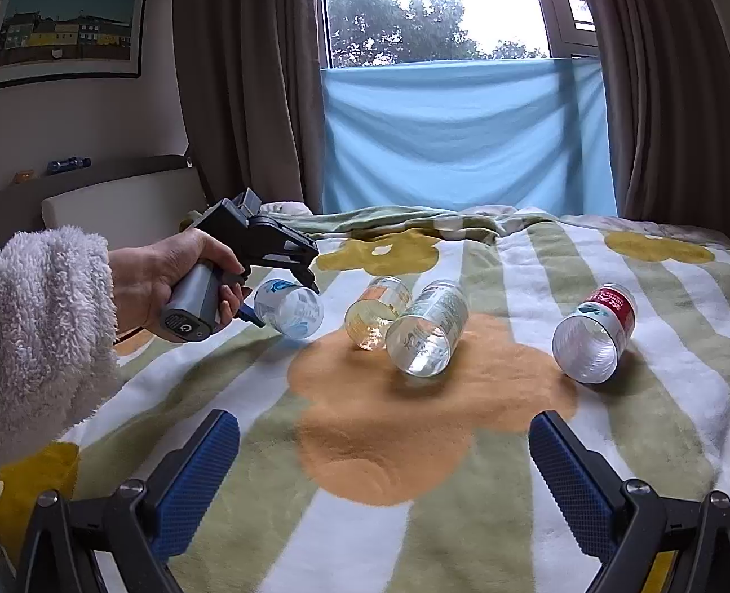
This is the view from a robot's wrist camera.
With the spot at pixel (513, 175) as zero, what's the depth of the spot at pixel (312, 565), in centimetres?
-97.6
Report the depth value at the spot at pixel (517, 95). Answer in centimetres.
100.6
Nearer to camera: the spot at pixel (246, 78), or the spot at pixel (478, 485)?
spot at pixel (478, 485)
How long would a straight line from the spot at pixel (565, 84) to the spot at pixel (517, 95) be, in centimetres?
20.1
